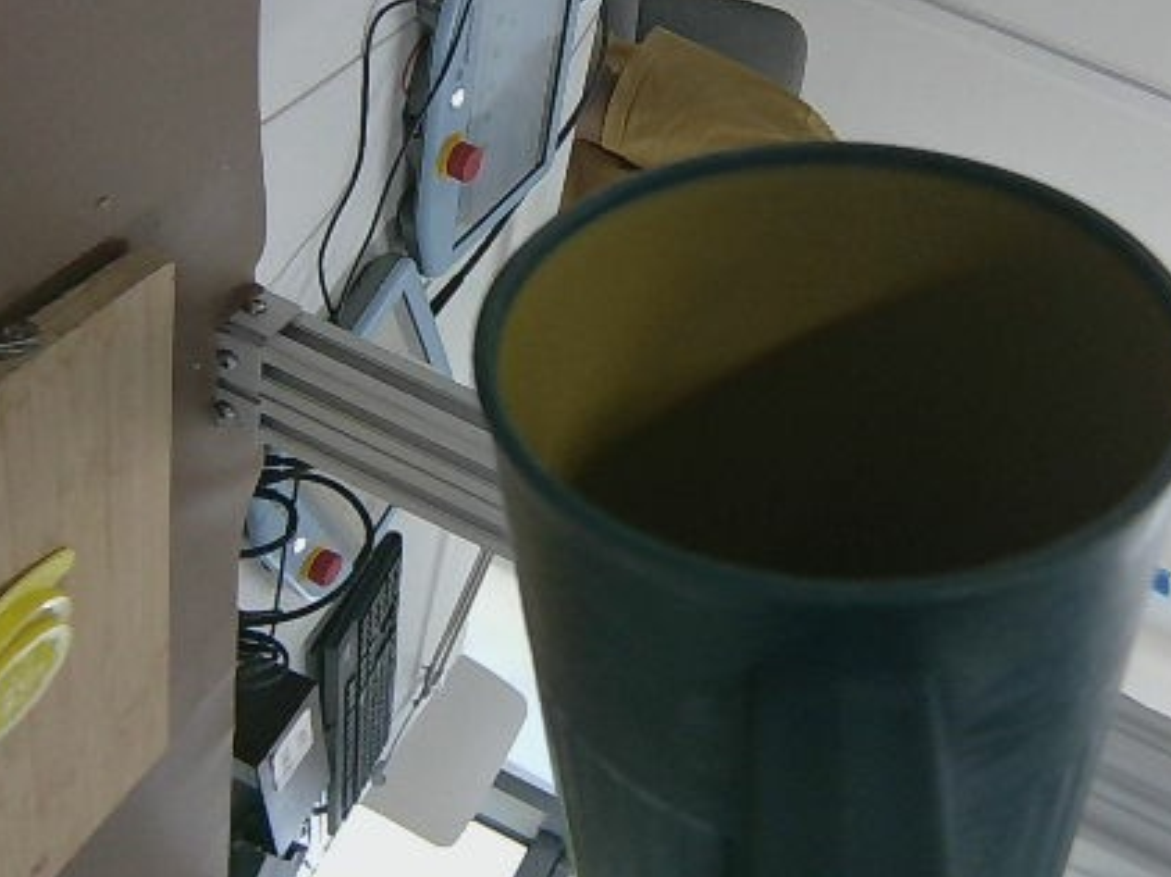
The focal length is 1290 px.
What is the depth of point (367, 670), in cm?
116.2
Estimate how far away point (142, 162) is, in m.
0.51
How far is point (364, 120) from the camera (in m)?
0.86
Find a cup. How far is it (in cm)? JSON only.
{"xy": [814, 717], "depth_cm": 10.8}
